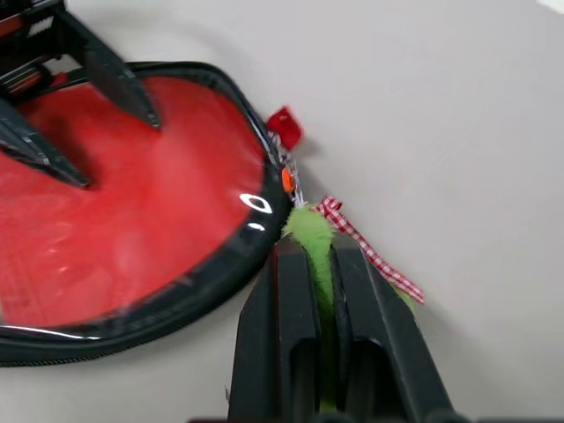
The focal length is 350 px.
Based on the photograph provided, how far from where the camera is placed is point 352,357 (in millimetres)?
63

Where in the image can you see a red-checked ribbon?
(367,250)

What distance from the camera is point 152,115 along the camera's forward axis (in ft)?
0.603

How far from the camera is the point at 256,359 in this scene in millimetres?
61

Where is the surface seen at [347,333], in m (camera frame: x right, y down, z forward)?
(0.013, 0.022, 0.063)

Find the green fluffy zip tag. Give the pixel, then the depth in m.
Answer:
(308, 231), 0.091 m

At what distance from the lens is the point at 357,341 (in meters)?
0.060

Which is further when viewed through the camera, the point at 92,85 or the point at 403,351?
the point at 92,85

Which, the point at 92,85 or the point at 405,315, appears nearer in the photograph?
the point at 405,315

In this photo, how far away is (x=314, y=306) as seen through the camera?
6.5 cm

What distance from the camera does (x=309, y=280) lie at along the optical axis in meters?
0.070

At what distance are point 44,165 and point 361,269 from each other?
6.37 inches

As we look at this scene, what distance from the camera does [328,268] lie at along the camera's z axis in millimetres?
77

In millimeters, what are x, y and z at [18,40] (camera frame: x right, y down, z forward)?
(-134, -88, 177)

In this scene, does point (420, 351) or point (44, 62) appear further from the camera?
point (44, 62)

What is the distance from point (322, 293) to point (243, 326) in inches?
0.74

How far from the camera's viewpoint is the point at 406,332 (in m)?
0.063
